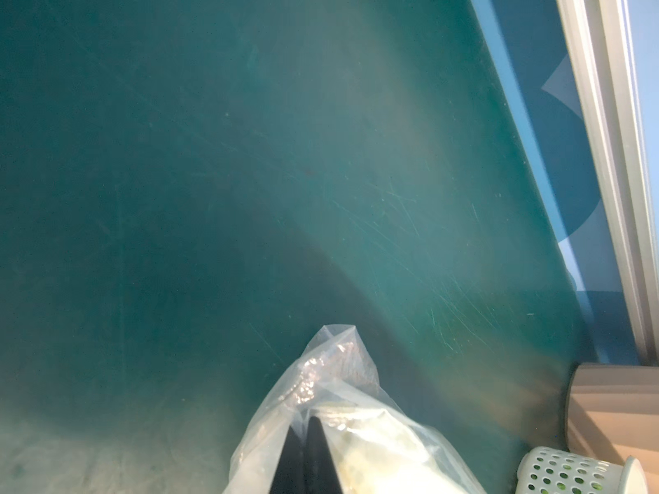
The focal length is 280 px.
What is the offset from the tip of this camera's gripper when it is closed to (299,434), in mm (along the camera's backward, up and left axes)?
(11, 4, 0)

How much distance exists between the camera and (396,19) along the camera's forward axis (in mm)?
215

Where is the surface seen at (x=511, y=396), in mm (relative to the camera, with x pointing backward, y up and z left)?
(-324, -160, -205)

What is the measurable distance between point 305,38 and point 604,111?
258 mm

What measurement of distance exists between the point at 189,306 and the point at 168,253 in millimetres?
23

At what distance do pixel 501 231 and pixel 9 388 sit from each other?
0.38 meters

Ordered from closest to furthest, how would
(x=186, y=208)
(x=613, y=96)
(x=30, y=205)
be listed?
(x=30, y=205)
(x=186, y=208)
(x=613, y=96)

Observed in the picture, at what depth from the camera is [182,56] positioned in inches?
4.75

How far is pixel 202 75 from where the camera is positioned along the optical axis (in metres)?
0.13

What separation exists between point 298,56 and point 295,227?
0.09 meters

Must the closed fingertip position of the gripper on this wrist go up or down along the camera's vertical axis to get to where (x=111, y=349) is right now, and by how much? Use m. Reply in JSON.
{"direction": "up", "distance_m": 0.020}

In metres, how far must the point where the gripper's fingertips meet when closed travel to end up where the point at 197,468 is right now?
0.07

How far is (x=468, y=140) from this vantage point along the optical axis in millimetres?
276

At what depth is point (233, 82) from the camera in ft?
0.44

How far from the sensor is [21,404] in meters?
0.08

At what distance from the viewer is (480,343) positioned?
28.3 centimetres

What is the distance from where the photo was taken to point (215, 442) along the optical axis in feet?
0.39

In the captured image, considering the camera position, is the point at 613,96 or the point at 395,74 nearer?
the point at 395,74

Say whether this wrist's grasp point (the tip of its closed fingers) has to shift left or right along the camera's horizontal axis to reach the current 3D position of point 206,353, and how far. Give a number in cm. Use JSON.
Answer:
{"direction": "left", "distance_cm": 4.8}

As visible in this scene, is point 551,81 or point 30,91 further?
point 551,81

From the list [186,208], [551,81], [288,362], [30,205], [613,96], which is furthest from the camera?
[551,81]

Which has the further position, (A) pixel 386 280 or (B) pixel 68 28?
(A) pixel 386 280

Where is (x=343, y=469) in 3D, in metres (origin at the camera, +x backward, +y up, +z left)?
(-0.109, -0.085, -0.005)

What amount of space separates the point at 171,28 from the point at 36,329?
123mm

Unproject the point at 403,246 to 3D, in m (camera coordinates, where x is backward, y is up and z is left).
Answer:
(-0.211, -0.001, -0.053)

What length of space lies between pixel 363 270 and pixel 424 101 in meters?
0.14

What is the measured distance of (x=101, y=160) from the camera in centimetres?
10.0
